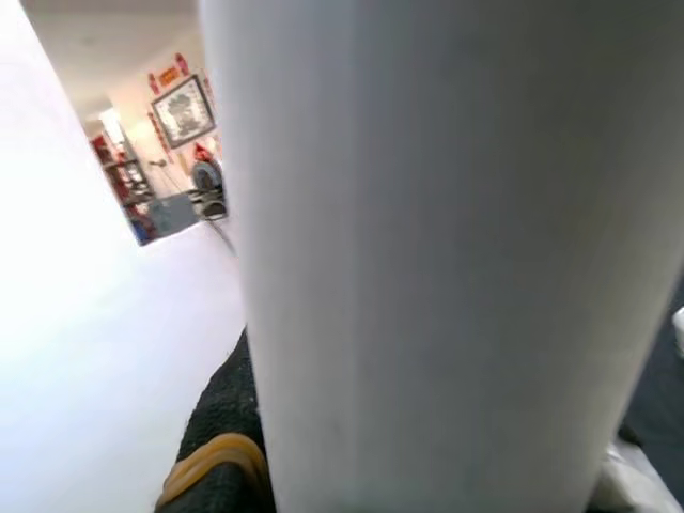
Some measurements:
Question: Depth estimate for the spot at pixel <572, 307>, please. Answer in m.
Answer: 0.054 m

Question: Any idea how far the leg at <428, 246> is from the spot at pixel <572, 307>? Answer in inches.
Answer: 0.8 in

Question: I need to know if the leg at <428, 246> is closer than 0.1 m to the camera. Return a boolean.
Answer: True

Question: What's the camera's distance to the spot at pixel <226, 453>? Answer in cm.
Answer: 6.5 cm

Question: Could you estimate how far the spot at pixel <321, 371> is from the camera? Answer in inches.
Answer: 2.4 in

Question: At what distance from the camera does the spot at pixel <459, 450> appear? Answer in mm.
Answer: 63 mm

